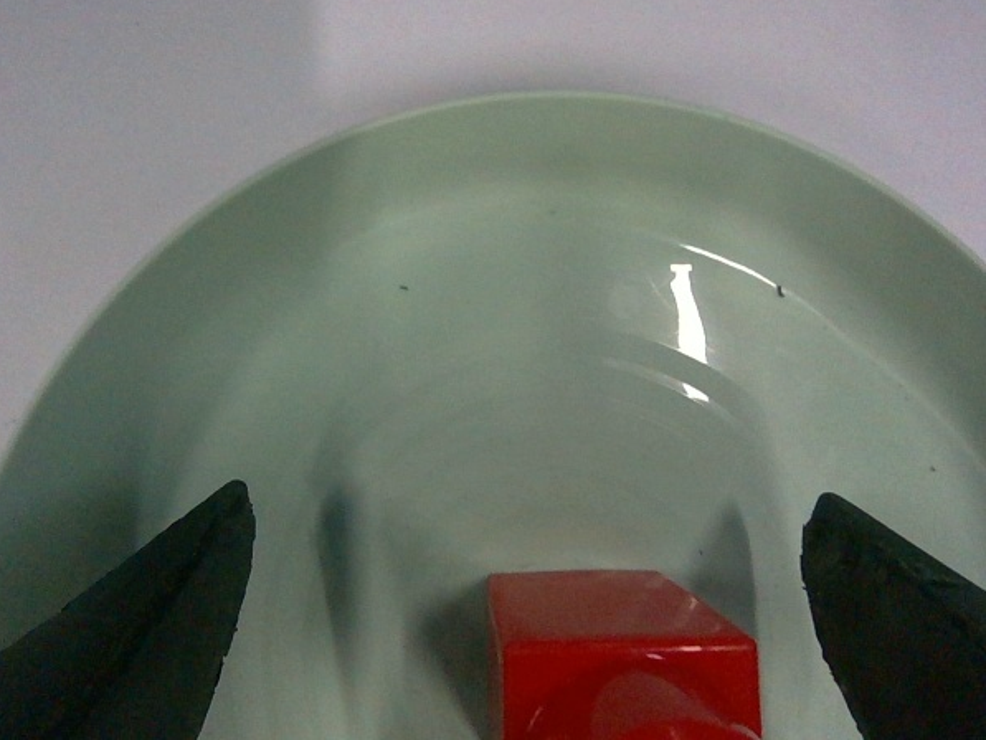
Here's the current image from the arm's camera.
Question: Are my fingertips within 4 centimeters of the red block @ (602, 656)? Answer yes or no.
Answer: Yes.

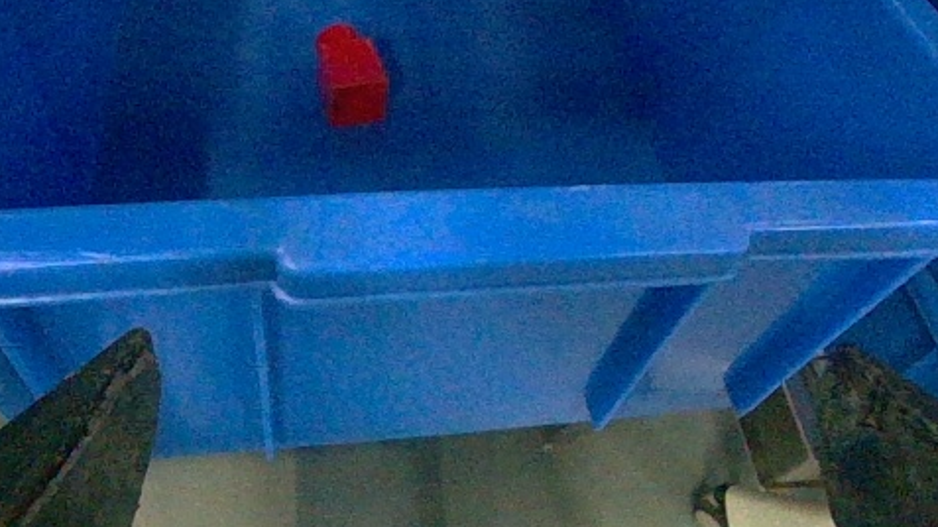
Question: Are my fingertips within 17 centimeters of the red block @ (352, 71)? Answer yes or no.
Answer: No.

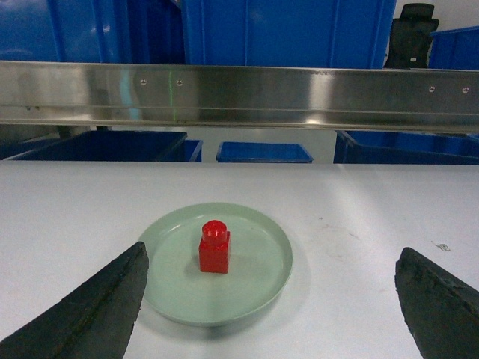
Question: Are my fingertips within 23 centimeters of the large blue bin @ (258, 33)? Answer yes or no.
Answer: No.

